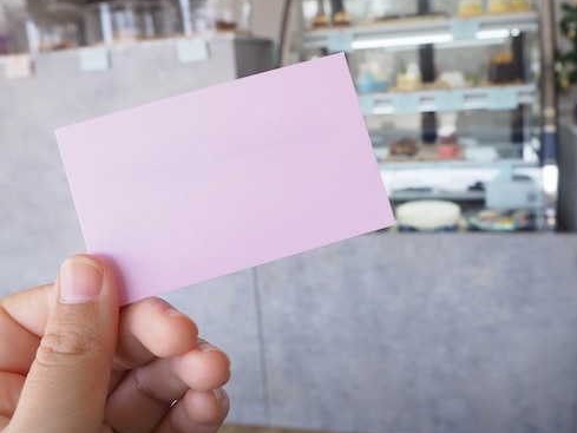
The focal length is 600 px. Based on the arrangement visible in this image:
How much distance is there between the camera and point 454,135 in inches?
85.3

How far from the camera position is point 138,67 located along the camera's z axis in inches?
83.0

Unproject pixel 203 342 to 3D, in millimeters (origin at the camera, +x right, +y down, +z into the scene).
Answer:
(-83, 124, 593)

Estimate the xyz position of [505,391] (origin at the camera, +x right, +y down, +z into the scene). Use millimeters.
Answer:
(748, 602, 2037)

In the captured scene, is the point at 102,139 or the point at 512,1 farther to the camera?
the point at 512,1

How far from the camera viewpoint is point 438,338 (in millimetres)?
2065

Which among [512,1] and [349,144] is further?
[512,1]

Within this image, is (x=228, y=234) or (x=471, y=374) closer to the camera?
(x=228, y=234)

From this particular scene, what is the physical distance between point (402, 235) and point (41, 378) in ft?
5.36

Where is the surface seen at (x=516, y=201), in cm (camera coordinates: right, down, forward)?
(80, -5, 208)

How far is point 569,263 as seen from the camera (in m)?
1.89

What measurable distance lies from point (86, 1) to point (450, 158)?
13.4 ft

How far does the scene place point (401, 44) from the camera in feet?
7.10

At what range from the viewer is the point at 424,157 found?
216 cm

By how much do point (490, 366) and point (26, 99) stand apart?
1.91 m

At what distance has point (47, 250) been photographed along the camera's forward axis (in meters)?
2.36

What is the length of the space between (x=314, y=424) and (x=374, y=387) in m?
0.29

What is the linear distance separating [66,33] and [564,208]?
6.52ft

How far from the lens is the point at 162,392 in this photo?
27.1 inches

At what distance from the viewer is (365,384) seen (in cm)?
217

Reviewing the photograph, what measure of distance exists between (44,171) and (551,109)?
1819 millimetres
